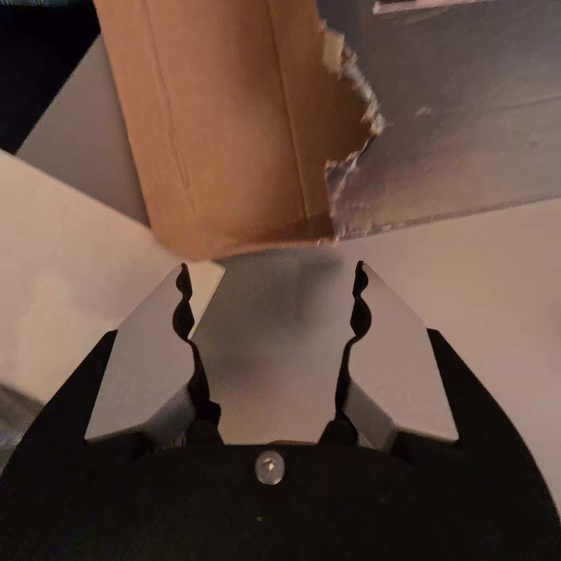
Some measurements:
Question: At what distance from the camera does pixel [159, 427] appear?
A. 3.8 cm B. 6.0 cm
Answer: B

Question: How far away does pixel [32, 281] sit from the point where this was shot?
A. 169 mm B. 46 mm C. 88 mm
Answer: A

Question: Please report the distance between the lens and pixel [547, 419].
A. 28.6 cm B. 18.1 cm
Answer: B

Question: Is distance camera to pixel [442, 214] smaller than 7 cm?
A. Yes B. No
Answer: B

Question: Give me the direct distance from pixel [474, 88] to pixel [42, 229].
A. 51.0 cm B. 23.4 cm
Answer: B

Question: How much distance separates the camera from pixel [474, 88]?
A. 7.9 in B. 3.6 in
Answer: B

